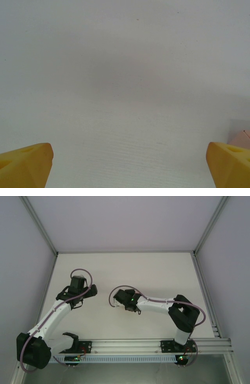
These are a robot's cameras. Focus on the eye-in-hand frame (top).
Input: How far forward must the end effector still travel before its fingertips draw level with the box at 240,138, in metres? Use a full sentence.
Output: The approach depth from the fingertips to the box at 240,138 is about 0.125 m.
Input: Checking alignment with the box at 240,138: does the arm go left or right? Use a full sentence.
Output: The lateral correction needed for the box at 240,138 is to the right.
